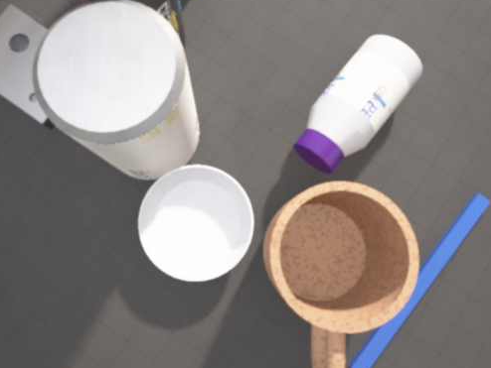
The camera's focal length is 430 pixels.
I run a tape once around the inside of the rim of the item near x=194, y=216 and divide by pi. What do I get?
0.070 metres.
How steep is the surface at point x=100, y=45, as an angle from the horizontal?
0 deg.
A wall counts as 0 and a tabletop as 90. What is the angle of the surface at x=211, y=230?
90 deg.
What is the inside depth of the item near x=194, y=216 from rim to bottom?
0.017 metres.
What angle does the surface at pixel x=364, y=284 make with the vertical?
4 deg.
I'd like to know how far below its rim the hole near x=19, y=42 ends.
0.014 metres.
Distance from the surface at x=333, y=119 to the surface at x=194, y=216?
0.109 metres.
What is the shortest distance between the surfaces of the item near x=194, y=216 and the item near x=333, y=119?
0.044 metres.
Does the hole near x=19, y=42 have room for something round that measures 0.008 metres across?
Yes.
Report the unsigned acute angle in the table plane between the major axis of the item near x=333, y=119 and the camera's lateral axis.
51 deg.
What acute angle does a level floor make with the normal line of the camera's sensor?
82 deg.
